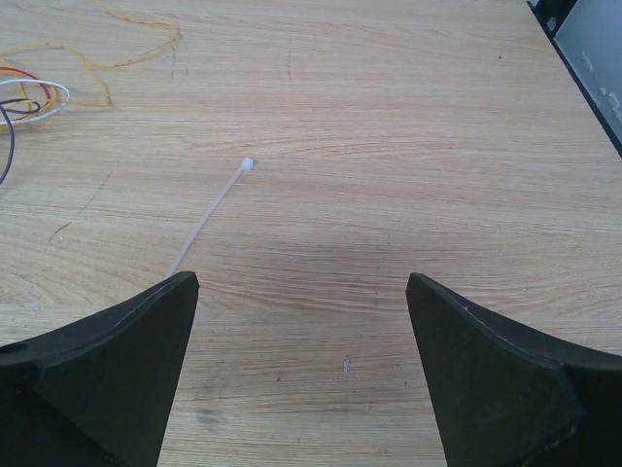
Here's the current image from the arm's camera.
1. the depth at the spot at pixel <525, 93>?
0.344 m
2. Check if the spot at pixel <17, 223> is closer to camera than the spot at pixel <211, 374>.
No
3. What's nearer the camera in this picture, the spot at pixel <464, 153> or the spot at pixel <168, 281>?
The spot at pixel <168, 281>
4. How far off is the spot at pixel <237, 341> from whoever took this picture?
0.209 m
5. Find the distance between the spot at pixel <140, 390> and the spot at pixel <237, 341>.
0.109 m
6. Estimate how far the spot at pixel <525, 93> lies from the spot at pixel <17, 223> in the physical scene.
0.413 m
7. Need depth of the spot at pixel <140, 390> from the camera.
0.102 m
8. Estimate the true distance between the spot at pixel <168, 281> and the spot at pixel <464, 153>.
0.251 m
